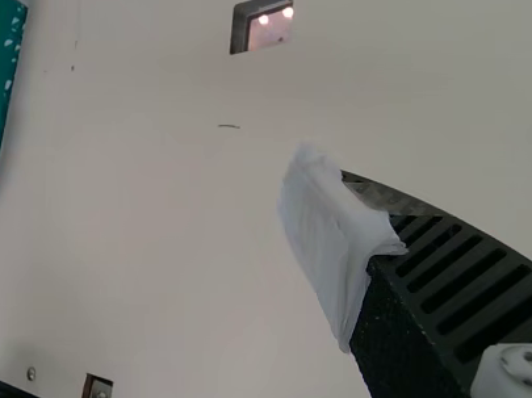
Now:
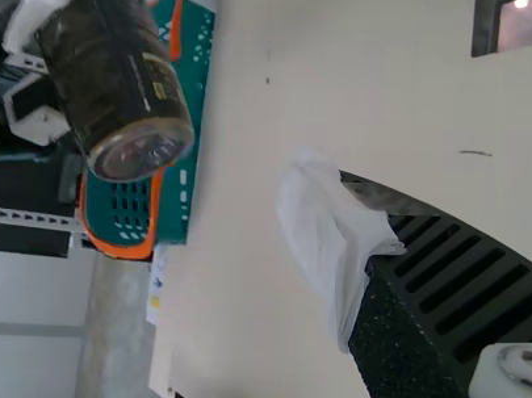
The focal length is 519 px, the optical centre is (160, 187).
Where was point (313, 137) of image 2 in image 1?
[109, 118]
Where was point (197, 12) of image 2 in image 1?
[11, 3]
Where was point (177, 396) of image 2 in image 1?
out of view
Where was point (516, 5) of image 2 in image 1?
[260, 21]
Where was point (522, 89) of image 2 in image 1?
[260, 81]
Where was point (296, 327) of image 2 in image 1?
[87, 285]
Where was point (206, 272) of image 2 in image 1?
[5, 247]
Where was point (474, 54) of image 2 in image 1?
[232, 52]
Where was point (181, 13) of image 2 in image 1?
out of view
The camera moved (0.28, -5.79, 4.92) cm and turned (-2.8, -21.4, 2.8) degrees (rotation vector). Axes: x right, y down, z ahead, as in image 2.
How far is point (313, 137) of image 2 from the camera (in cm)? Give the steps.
Same point in image 1: (109, 118)
Lens distortion: small
Corrected for the turn = (109, 118) rotated by (2.8, 21.4, -2.8) degrees = (303, 87)
Disparity in y = 87 - 137 = -50 px
Pixels from centre = 87 - 187 = -100 px
Depth = (focal length * move down - pixels from centre * move ahead) / disparity = (519 * (-5.79) - (-100) * 4.92) / (-50) = (-3005.01 - (-492)) / (-50) = -2513.01 / (-50) = 50.3 cm
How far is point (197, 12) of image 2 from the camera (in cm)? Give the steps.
Same point in image 1: (11, 3)
Lens distortion: small
Corrected for the turn = (11, 3) rotated by (2.8, 21.4, -2.8) degrees = (199, -16)
Disparity in y = -16 - 12 = -28 px
Pixels from centre = -16 - 187 = -203 px
Depth = (focal length * move down - pixels from centre * move ahead) / disparity = (519 * (-5.79) - (-203) * 4.92) / (-28) = (-3005.01 - (-998.76)) / (-28) = -2006.25 / (-28) = 71.7 cm
